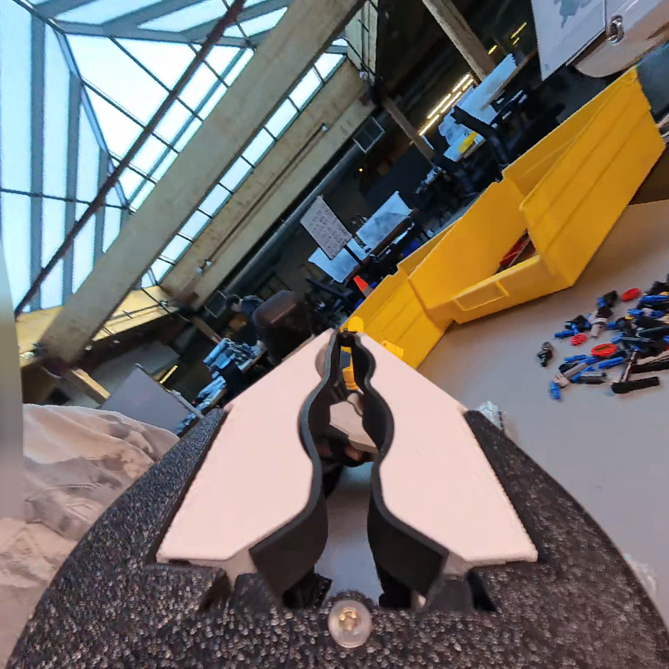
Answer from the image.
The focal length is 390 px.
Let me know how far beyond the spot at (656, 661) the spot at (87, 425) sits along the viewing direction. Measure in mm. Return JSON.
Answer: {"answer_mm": 404}
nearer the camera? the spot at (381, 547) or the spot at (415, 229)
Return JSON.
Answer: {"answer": "spot at (381, 547)"}
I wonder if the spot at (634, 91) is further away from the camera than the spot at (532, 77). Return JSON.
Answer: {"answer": false}
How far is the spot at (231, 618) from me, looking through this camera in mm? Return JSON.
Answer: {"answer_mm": 49}
